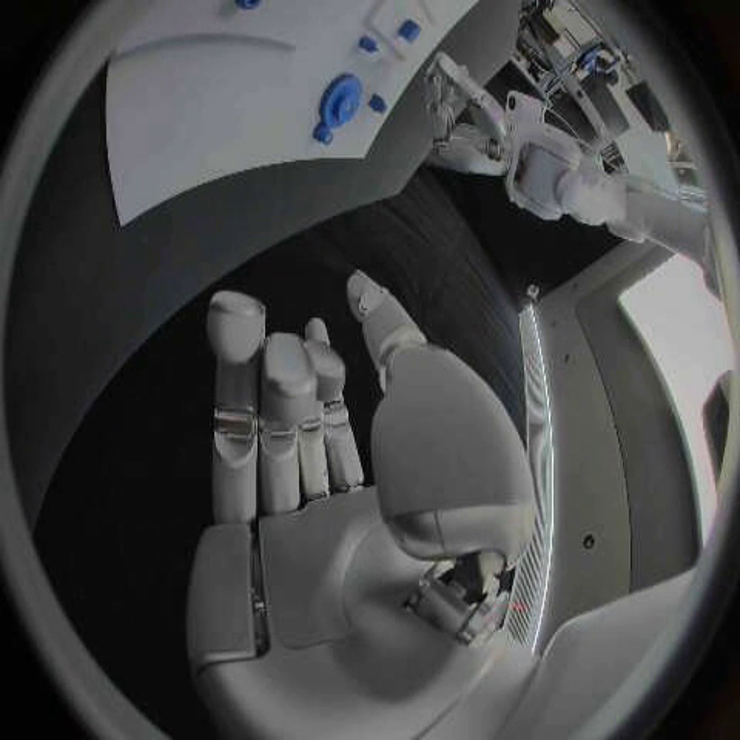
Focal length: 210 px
depth to the spot at (261, 164):
7 in
how much farther the spot at (275, 238) is than the spot at (205, 210):
7 in
range to the spot at (287, 162):
8 in
the spot at (191, 281) distance from viewpoint:
8 in
camera depth of the spot at (228, 242):
9 in
the spot at (259, 195) observed depth:
8 in
